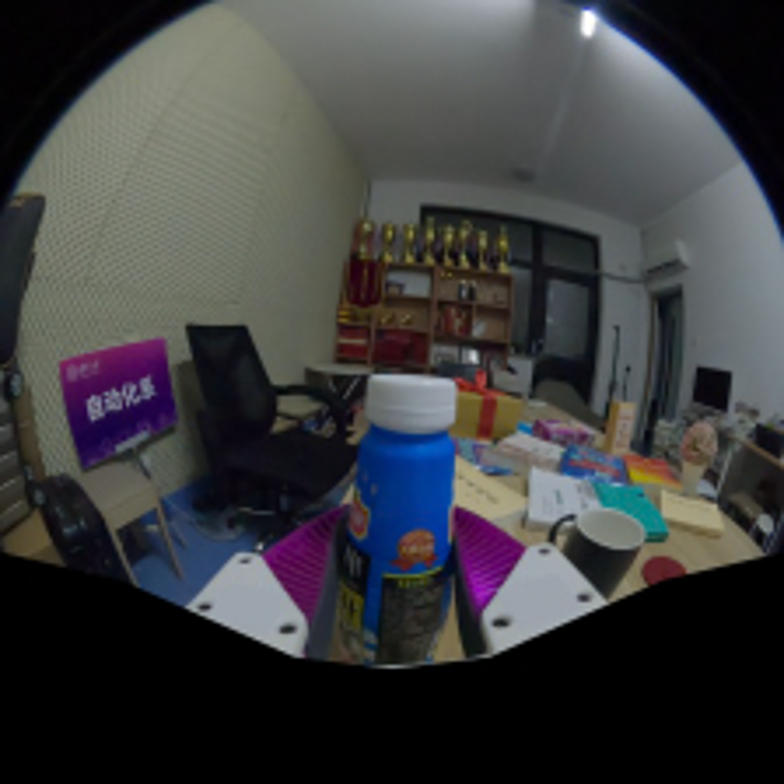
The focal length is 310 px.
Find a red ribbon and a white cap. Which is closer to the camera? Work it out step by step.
Red ribbon: pixel (481, 386), depth ≈ 83.1 cm
White cap: pixel (400, 404), depth ≈ 9.8 cm
Comparison: 9.8 < 83.1
Answer: white cap
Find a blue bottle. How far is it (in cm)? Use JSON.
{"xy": [397, 582], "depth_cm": 9.8}
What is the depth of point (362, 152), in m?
2.52
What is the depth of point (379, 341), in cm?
329.9
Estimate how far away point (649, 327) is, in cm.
296.5
